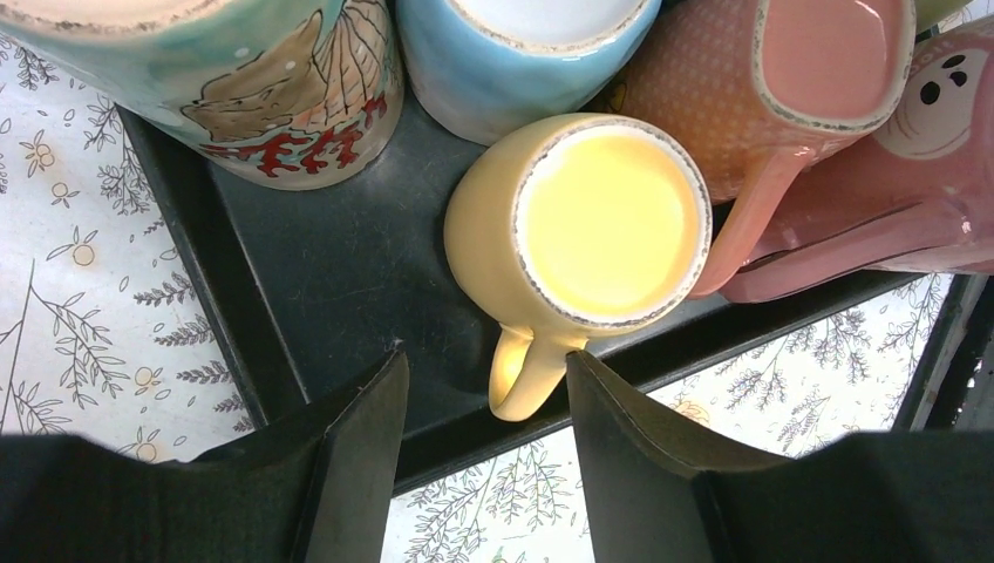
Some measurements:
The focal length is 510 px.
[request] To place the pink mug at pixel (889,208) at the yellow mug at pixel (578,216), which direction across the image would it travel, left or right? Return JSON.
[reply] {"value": "left"}
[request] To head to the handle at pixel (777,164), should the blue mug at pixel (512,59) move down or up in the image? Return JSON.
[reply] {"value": "down"}
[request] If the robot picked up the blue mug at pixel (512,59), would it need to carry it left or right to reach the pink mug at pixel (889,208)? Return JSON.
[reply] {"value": "right"}
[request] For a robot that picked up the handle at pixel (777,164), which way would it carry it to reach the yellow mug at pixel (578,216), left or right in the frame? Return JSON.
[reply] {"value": "left"}
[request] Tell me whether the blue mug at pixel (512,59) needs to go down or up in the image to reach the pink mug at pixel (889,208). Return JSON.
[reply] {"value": "down"}
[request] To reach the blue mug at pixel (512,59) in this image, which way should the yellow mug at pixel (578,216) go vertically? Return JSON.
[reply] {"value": "up"}
